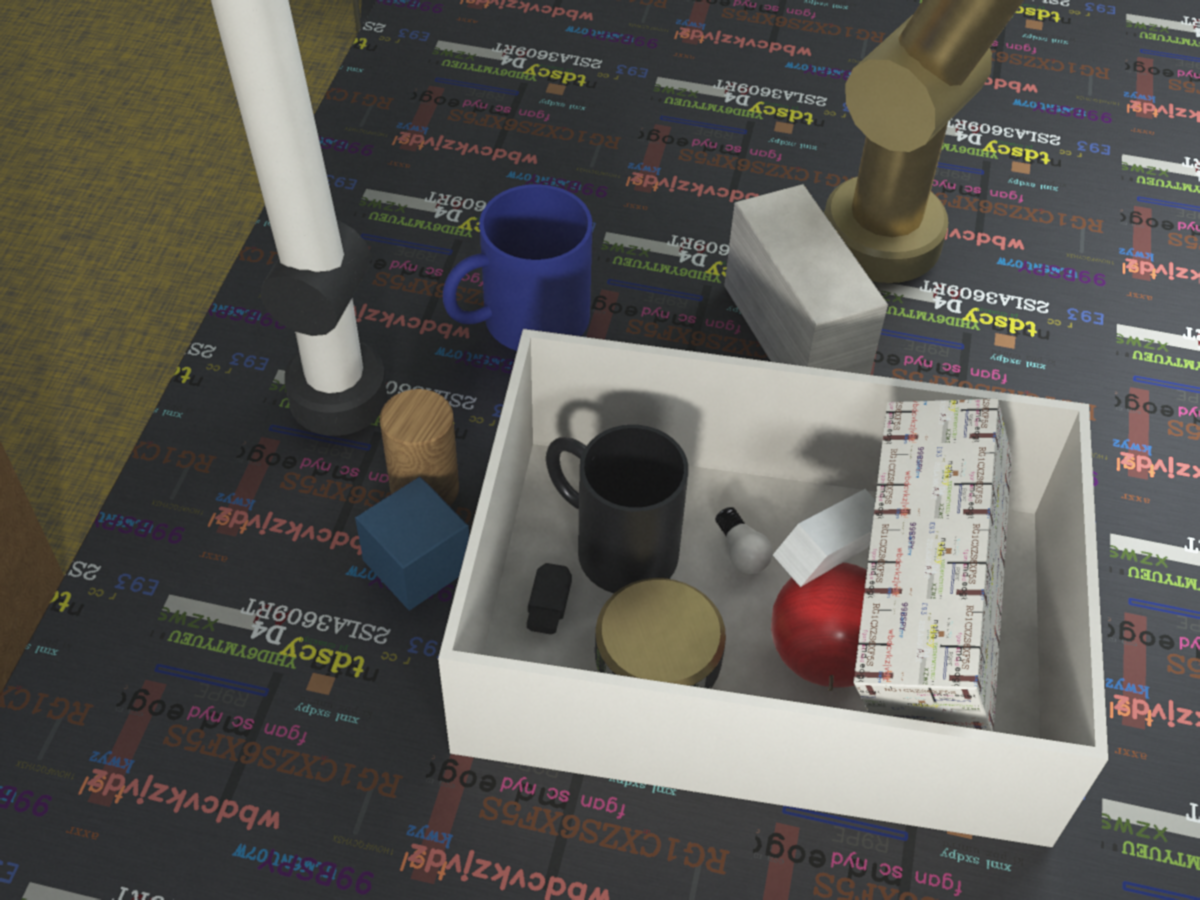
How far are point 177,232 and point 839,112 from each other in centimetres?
152.9

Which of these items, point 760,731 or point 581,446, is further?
point 581,446

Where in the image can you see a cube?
(413, 542)

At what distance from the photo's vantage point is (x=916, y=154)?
45.02 inches

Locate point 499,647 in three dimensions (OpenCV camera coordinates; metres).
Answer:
(-0.067, 0.132, 1.008)

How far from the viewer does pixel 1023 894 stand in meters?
0.91

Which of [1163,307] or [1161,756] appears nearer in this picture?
[1161,756]

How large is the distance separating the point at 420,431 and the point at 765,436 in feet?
0.80

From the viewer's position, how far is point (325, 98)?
4.444 ft

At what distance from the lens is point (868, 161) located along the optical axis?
1.17 m

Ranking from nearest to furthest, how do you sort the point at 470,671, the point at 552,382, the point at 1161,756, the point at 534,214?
the point at 470,671 → the point at 1161,756 → the point at 552,382 → the point at 534,214

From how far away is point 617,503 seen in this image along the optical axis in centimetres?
106.4

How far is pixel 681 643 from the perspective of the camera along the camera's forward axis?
0.97 m

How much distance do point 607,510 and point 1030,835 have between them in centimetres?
32.8

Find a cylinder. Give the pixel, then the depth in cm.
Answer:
[420,442], 101.0 cm

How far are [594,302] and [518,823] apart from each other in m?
0.45

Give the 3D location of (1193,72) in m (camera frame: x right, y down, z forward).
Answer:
(0.553, -0.352, 1.405)

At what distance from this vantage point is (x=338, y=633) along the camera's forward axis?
101.5cm

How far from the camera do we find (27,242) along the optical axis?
100.16 inches
